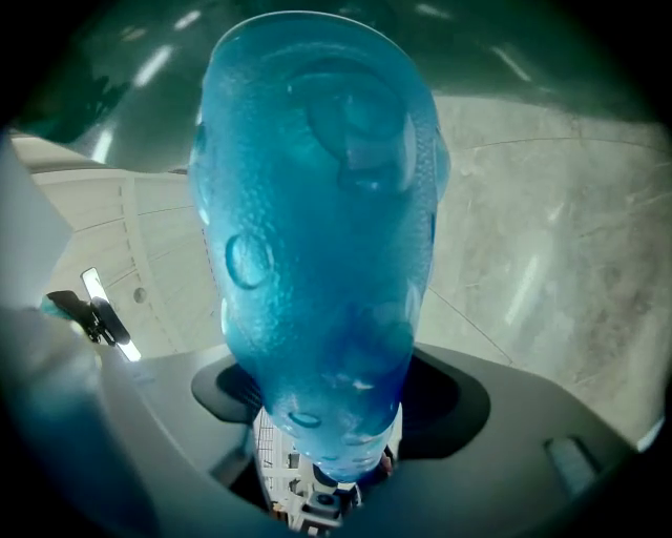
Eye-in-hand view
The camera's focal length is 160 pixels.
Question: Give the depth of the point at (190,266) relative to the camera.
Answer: Somewhere near 89.2 inches.

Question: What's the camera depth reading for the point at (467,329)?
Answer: Close to 12.0 inches.

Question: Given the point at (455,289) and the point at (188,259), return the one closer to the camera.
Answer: The point at (455,289).

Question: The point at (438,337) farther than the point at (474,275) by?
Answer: About 4.0 inches.

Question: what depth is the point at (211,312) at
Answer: 108.1 inches from the camera.

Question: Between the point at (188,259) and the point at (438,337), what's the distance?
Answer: It comes to 137.0 inches.

